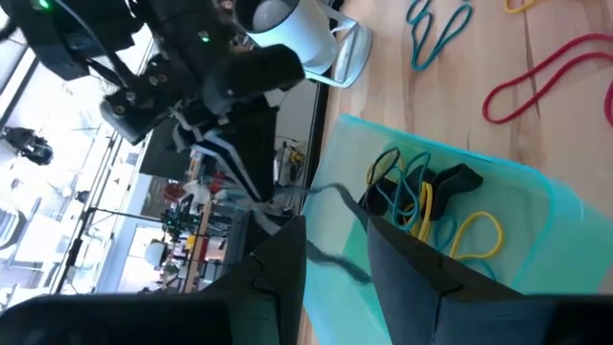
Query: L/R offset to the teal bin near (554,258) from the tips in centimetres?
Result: Right by 9.4 centimeters
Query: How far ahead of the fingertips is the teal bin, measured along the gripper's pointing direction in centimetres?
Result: 1.5 centimeters
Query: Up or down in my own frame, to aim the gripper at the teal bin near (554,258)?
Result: Down
